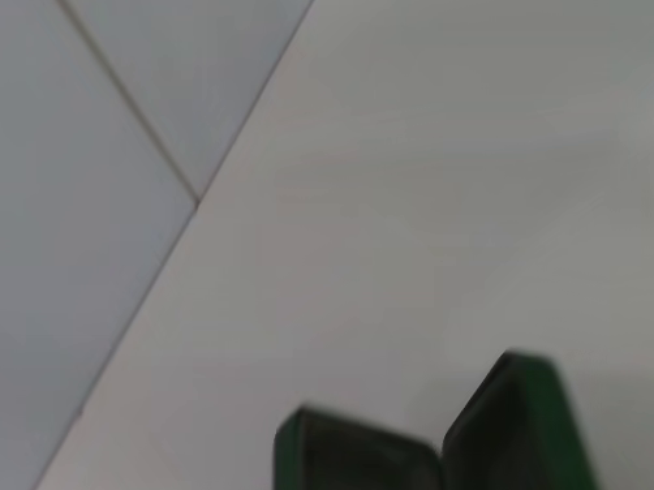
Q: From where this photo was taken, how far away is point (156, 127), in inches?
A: about 16.4 in
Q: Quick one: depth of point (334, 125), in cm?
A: about 46.0 cm
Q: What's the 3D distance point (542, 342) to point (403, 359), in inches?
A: about 2.3 in
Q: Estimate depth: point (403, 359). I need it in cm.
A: about 33.3 cm
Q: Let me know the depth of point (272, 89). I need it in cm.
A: about 50.4 cm
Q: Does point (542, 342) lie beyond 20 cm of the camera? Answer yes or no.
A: yes
